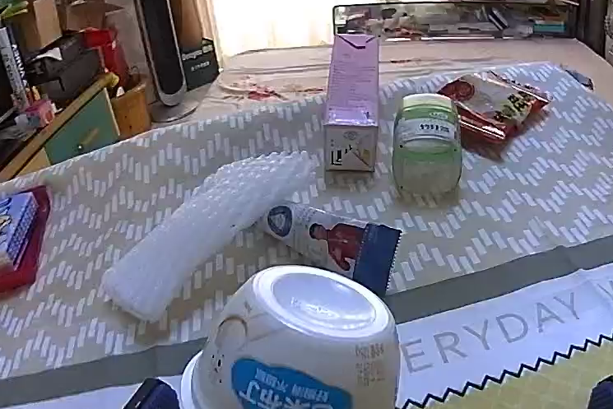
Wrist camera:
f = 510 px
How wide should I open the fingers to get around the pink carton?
38 millimetres
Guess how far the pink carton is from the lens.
352 millimetres
